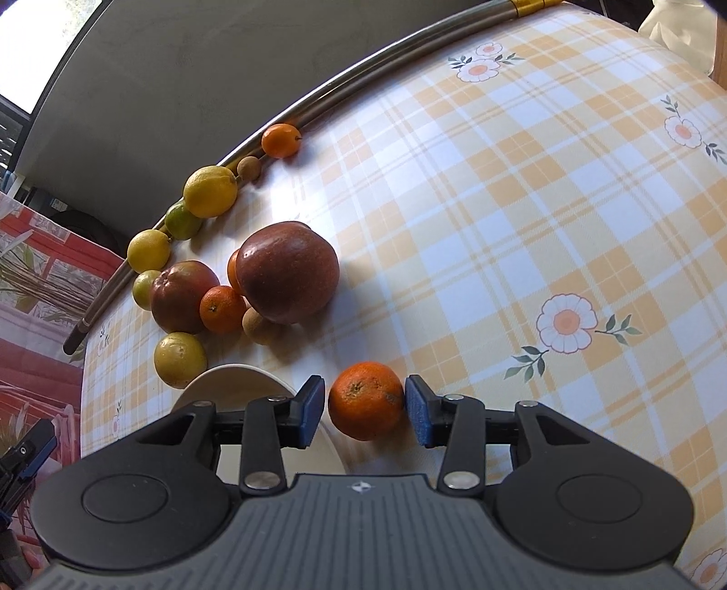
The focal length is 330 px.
the white plate at (232, 383) z-depth (m) = 0.22
depth reading for the orange at (366, 400) (m) = 0.13
direct distance the orange at (366, 400)–the white plate at (232, 383) (m) = 0.13
true distance the point at (101, 160) to the point at (311, 39) (m) = 1.05
the table at (500, 227) vs the point at (339, 150) farther = point at (339, 150)
range offset the point at (101, 160) behind the point at (400, 228) (m) = 0.88
